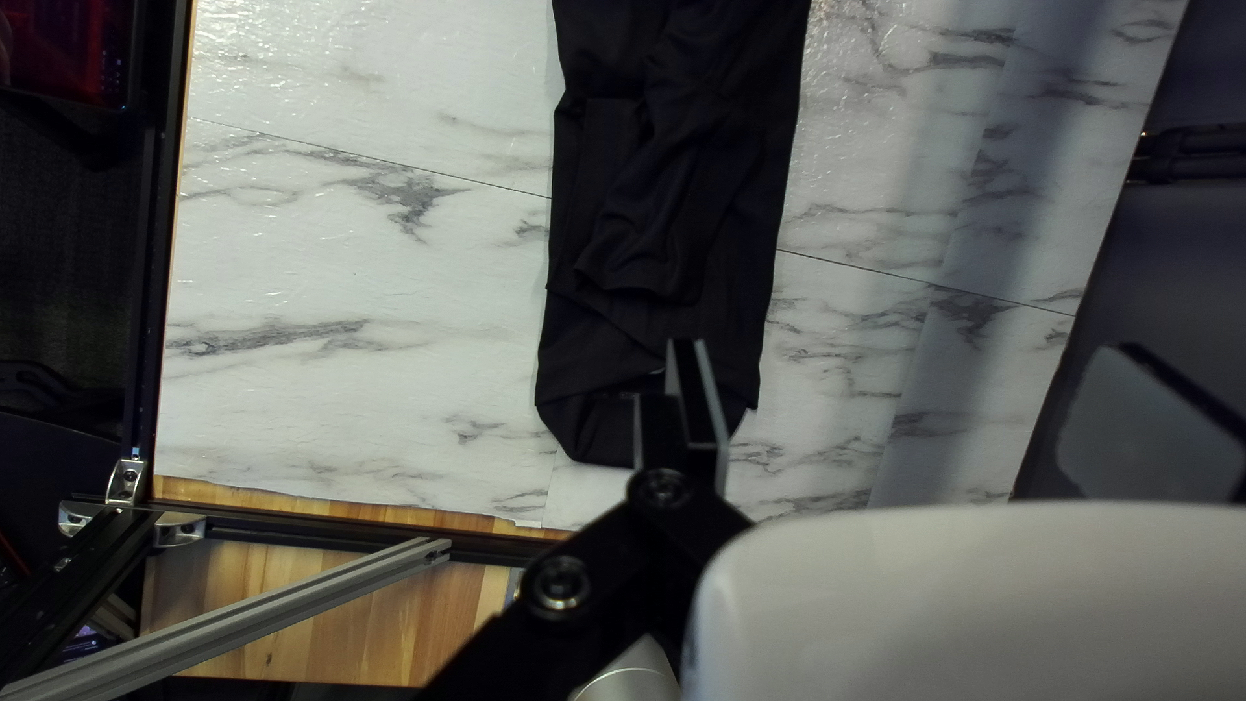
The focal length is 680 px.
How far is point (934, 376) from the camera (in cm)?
63.6
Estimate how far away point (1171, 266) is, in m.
0.590
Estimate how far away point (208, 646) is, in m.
0.408
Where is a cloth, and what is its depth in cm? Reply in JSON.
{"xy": [681, 67], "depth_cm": 48.8}
